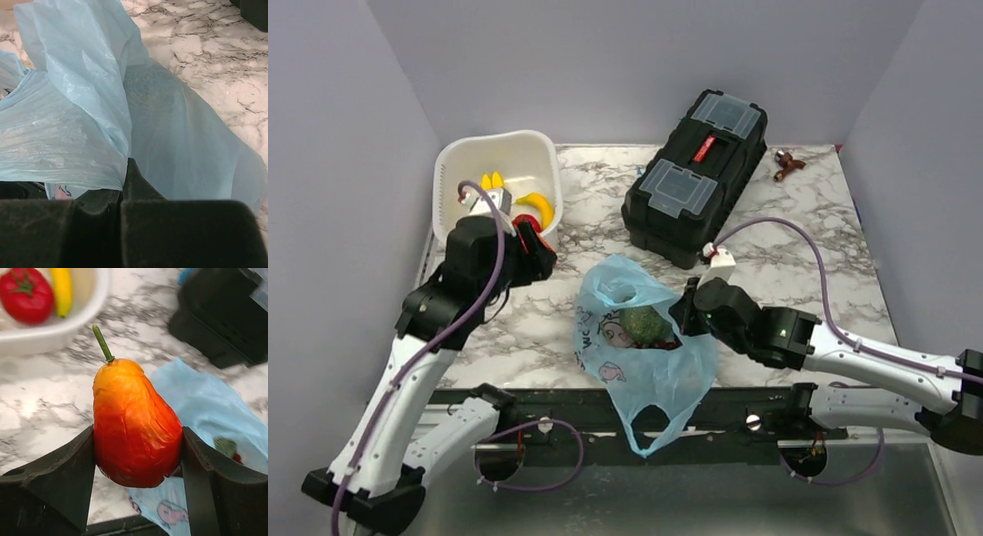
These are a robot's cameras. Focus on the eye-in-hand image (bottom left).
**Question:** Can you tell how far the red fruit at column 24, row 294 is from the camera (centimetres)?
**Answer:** About 32.9 centimetres

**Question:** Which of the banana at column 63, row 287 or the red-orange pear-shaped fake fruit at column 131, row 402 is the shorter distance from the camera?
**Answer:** The red-orange pear-shaped fake fruit

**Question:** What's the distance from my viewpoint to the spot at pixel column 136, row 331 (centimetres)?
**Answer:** About 44.9 centimetres

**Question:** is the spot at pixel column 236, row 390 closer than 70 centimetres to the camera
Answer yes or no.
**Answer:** Yes

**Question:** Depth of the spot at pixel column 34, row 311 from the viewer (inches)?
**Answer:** About 13.4 inches

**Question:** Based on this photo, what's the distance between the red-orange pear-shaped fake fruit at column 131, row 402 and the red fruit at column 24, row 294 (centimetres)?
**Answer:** About 30.6 centimetres

